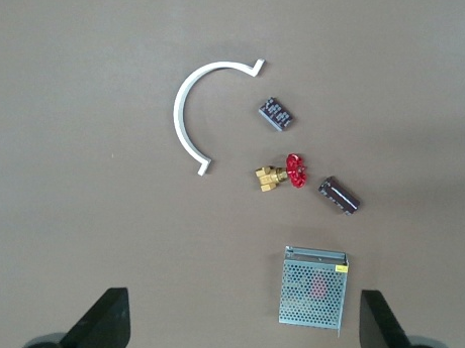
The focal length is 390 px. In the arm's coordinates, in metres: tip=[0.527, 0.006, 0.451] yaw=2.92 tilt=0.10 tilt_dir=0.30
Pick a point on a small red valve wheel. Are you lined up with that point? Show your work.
Small red valve wheel: at (296, 169)
Where the gripper would land: (287, 166)
Gap right in the image ≈ 0.013 m
Gap up in the image ≈ -0.005 m
Image right, in the arm's axes = (cos(yaw), sin(yaw)) = (cos(2.92), sin(2.92)) = (-0.976, 0.220)
Image up, in the arm's axes = (-sin(yaw), cos(yaw)) = (-0.220, -0.976)
Move = gap right × image right + gap up × image up = 0.013 × (-0.976, 0.220) + (-0.005) × (-0.220, -0.976) = (-0.012, 0.008) m
Target = tip + move = (0.527, 0.006) + (-0.012, 0.008) = (0.515, 0.014) m
Distance to move = √((-0.012)² + 0.008²) = 0.014 m
Lined up (within 0.02 m)? 0.014 < 0.02, so yes
